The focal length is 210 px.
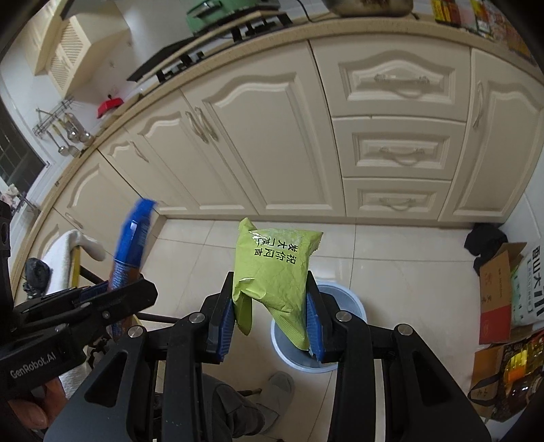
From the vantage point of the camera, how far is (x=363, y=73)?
0.35 meters

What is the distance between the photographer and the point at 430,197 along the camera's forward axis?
58.0cm

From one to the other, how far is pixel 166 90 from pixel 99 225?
87.7cm

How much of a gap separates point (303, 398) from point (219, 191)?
36.67 inches

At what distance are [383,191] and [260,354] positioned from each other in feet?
2.48

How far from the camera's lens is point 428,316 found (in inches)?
21.65

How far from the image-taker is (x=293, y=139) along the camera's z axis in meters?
0.59

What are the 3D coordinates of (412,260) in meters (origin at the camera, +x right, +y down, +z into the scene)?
(0.589, 0.152, 0.693)

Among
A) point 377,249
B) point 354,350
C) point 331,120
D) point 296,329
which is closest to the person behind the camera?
point 354,350

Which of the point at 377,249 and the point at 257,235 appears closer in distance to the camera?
the point at 257,235

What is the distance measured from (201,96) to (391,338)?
67.4cm

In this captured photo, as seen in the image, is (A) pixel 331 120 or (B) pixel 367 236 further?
(B) pixel 367 236

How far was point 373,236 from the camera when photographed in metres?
0.82

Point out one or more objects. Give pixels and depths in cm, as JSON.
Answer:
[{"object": "green packet", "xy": [275, 272], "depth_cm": 10.1}]

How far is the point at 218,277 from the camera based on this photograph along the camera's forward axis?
0.98 m

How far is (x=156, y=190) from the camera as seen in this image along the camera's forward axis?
3.568 feet

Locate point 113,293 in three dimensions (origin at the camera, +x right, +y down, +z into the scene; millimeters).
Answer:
(-117, 54, 122)

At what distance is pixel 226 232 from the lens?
113.1 centimetres
